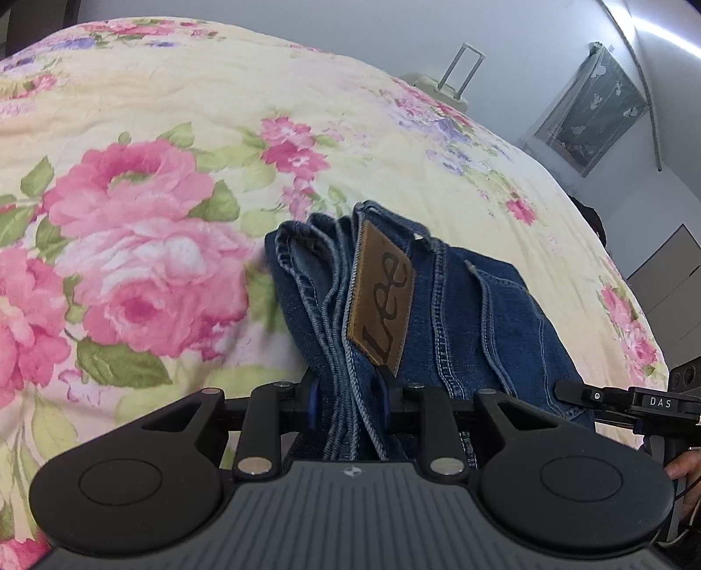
What's the camera's distance to the surface at [529, 159] in millimetres? Answer in a sentence.
The z-distance from the camera to the surface at [529, 159] is 941 millimeters.
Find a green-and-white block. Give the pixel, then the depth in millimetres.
This photo doesn't show any green-and-white block.
From where this photo was taken, how far away is the surface at [416, 194] in millimetres? Answer in a sentence.
The distance between the lens and the surface at [416, 194] is 380 millimeters.
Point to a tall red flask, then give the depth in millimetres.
This image doesn't seem to have a tall red flask in it.
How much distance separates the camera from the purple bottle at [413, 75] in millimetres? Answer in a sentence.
I don't see the purple bottle anywhere in the frame.
